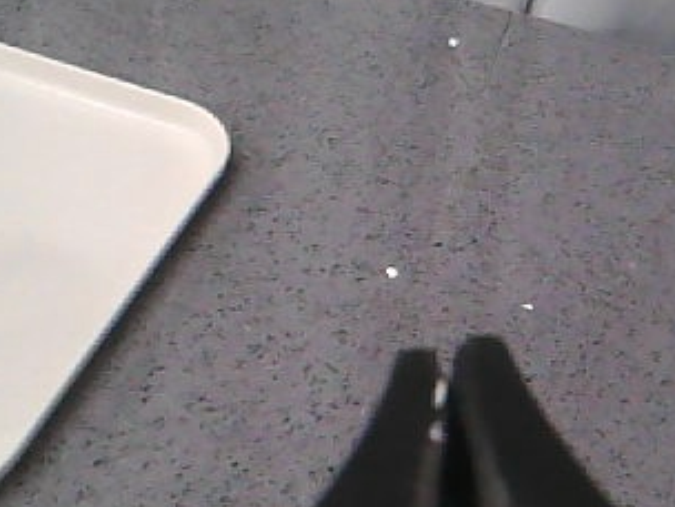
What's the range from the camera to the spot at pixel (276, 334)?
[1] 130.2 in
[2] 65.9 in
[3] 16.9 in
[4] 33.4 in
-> 3
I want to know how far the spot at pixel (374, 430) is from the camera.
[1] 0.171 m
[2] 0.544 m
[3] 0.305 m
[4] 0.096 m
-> 4
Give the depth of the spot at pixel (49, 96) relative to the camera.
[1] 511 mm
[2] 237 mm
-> 1
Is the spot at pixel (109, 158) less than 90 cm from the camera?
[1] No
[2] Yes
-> 2
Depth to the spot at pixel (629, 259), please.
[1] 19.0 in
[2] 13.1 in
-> 1
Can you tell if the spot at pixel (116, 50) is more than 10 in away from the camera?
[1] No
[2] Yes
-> 2
